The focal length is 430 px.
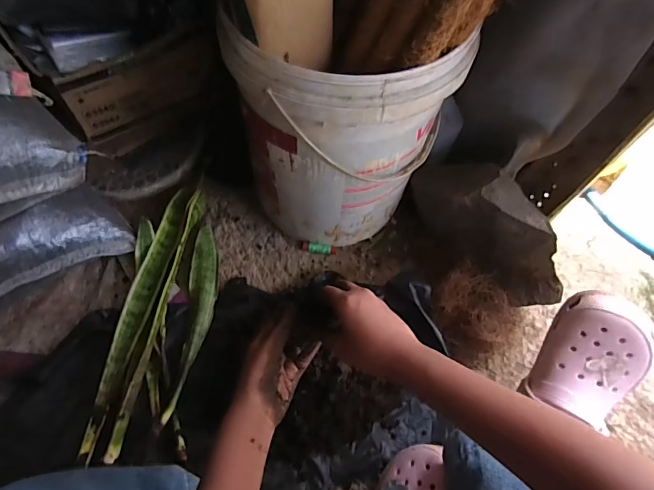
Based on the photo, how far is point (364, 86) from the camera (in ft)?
1.411

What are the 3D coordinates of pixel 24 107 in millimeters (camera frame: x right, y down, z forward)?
(-348, -159, 473)

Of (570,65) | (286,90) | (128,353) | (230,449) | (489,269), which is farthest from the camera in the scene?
(489,269)

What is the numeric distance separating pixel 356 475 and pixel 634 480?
0.383m

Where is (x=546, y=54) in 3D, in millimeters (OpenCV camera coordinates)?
(265, -232, 538)

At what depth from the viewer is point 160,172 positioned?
0.748 meters

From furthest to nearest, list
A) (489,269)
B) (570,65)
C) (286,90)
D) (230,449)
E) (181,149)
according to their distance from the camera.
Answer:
(181,149) > (489,269) > (570,65) > (286,90) > (230,449)

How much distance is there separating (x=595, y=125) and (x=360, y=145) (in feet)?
1.004

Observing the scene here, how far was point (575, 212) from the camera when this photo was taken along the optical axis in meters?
0.805

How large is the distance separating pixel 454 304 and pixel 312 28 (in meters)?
0.416

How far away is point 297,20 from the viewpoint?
16.79 inches

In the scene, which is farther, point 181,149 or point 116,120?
point 181,149

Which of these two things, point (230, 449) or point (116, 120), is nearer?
point (230, 449)

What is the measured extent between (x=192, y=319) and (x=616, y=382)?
0.549 meters

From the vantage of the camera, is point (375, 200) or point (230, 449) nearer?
point (230, 449)

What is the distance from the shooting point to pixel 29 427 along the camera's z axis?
557 mm

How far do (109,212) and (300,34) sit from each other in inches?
15.84

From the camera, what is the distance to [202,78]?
0.720 meters

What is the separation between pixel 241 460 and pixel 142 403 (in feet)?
0.845

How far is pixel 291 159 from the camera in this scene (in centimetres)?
55.3

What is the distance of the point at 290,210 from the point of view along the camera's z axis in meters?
0.659

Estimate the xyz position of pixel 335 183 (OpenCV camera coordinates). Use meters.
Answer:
(0.010, -0.083, 0.575)

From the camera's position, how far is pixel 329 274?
2.314 feet
